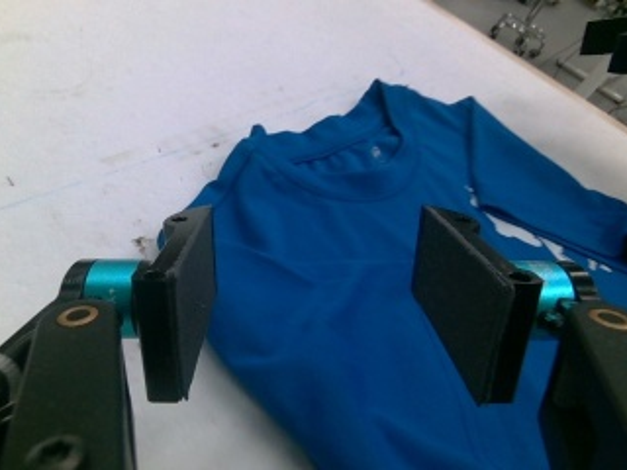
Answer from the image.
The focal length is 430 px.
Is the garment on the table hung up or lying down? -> It is lying down on the table, somewhat rumpled.
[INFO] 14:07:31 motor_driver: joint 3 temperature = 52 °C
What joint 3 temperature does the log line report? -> The log line reports a joint 3 temperature of 52 °C.
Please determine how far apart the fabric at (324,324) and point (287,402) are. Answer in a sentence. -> The vector from the fabric at (324,324) to point (287,402) has a length of 3.8 cm.
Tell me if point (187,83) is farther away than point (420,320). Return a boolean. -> True
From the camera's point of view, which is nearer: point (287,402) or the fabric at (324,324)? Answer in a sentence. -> Comparing point (287,402) with the fabric at (324,324), the nearer to the camera is point (287,402).
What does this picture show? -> A robot gripper with black finger pads is held above a blue shirt lying on a white table.
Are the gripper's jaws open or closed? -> They are open.
